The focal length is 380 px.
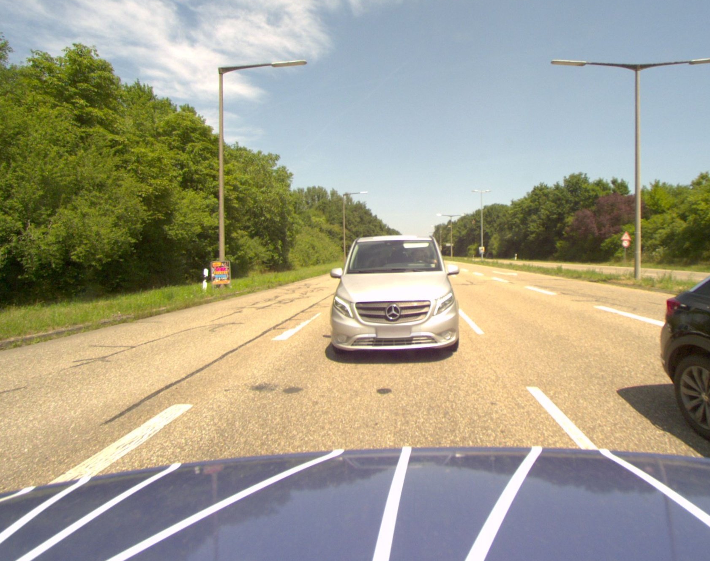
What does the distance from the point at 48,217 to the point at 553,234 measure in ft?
198

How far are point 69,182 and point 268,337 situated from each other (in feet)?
28.1

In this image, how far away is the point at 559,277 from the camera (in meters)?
20.0

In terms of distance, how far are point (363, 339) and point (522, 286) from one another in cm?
1344

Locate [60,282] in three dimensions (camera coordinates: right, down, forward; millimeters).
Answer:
(-10679, 3, 15990)

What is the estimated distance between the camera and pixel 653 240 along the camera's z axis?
113ft

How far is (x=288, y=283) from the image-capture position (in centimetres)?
2096

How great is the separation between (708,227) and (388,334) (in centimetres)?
3749

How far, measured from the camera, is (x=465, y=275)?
81.6 feet

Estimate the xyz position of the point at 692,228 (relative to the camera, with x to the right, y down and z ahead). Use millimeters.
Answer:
(29906, -4541, 29909)

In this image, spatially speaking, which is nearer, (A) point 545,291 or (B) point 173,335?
(B) point 173,335

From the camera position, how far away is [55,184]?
1213cm

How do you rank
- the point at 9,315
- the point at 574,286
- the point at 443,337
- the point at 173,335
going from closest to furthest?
the point at 443,337 → the point at 173,335 → the point at 9,315 → the point at 574,286

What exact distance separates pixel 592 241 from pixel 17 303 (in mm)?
50779

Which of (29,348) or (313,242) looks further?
(313,242)

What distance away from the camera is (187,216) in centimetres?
1900

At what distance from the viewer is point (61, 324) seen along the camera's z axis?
9.45m

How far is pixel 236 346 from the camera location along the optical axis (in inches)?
299

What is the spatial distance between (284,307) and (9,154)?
8.42m

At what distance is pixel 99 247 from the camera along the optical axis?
41.1ft

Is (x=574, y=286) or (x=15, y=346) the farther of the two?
(x=574, y=286)

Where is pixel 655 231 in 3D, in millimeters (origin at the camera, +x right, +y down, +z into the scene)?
(30533, -4918, 34809)

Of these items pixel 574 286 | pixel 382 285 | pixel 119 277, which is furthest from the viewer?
pixel 119 277
